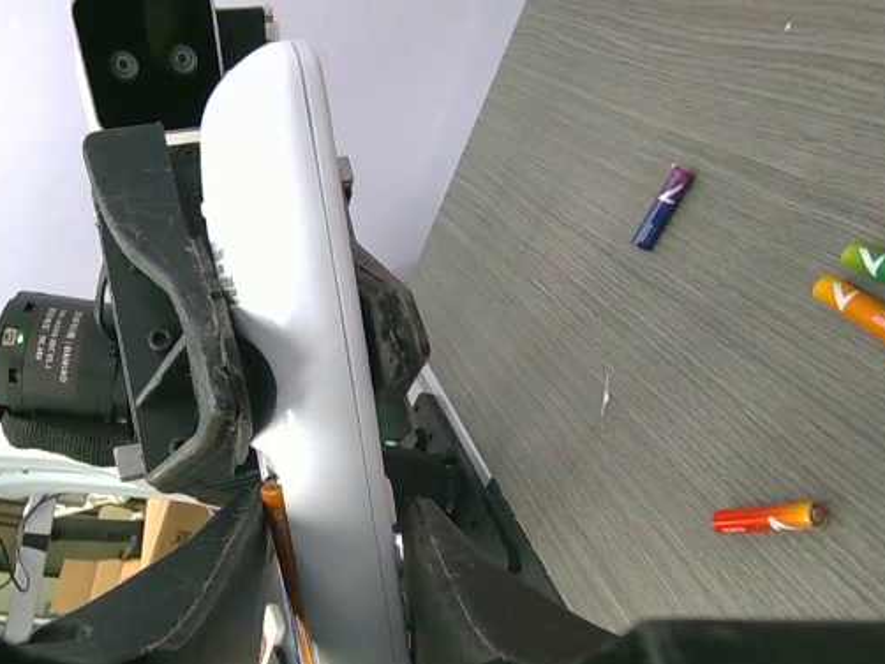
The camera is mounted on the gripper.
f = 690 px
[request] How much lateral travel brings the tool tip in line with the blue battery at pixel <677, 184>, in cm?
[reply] Right 16.6 centimeters
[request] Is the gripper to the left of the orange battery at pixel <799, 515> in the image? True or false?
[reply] True
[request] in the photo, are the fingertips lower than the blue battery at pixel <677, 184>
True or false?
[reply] True
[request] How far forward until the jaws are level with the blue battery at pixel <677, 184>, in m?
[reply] 0.231 meters
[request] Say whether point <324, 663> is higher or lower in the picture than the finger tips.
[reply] Lower
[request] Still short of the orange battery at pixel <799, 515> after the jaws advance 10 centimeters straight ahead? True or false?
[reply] False
